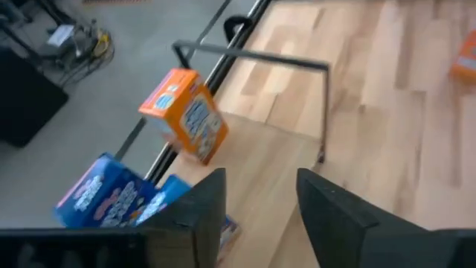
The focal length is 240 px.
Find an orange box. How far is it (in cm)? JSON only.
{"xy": [179, 105], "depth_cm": 27.3}
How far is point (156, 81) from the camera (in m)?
2.02
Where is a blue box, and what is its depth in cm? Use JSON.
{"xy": [105, 202], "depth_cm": 22.7}
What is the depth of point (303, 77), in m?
0.46
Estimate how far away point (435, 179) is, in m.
0.30
